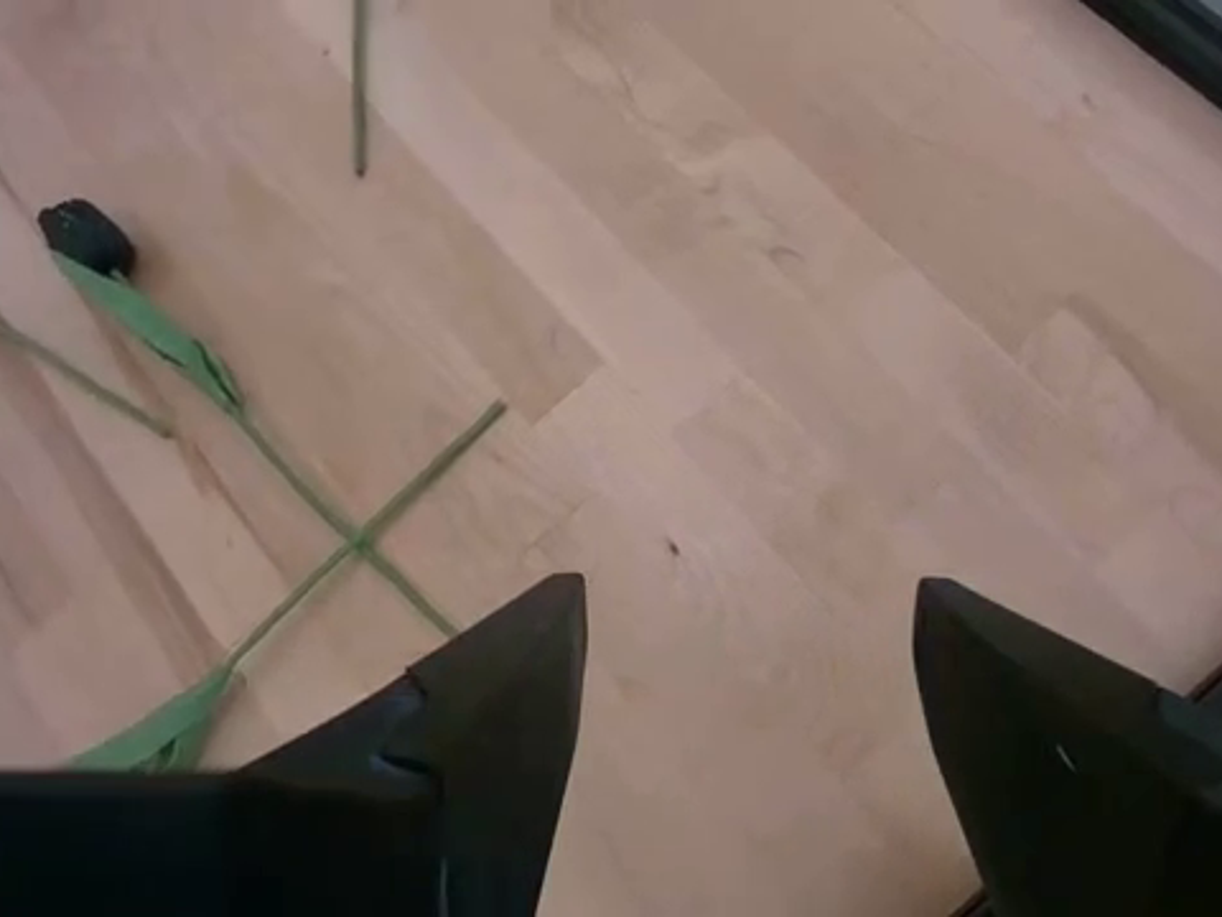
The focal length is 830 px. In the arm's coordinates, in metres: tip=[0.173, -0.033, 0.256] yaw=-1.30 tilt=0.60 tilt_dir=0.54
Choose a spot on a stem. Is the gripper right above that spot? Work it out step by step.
Stem: at (406, 497)
Going straight down, the gripper lands at: (810, 632)
Error right in the image ≈ -0.195 m
Error up in the image ≈ 0.065 m
Image right, in the arm's axes = (cos(yaw), sin(yaw)) = (cos(-1.30), sin(-1.30)) = (0.267, -0.964)
Image up, in the arm's axes = (-sin(yaw), cos(yaw)) = (0.964, 0.267)
Move = error right * image right + error up * image up = -0.195 * (0.267, -0.964) + 0.065 * (0.964, 0.267) = (0.011, 0.205) m
Goal = tip + move = (0.173, -0.033) + (0.011, 0.205) = (0.184, 0.172) m
Length of the move = sqrt(0.011^2 + 0.205^2) = 0.205 m
Lined up (within 0.02 m)? 0.205 >= 0.02, so no
